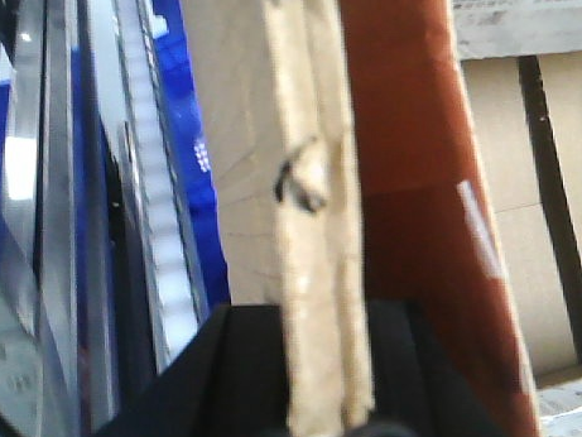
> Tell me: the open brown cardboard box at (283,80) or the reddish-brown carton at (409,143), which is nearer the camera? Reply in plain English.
Of the two, the open brown cardboard box at (283,80) and the reddish-brown carton at (409,143), the one nearest the camera is the open brown cardboard box.
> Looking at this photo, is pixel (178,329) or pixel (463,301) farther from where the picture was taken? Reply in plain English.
Between pixel (178,329) and pixel (463,301), the one lying at greater depth is pixel (178,329).
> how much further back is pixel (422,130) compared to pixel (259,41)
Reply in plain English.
The camera's distance to pixel (422,130) is greater than its distance to pixel (259,41) by 34 mm.
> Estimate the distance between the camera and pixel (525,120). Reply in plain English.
The scene depth at pixel (525,120) is 291 mm.
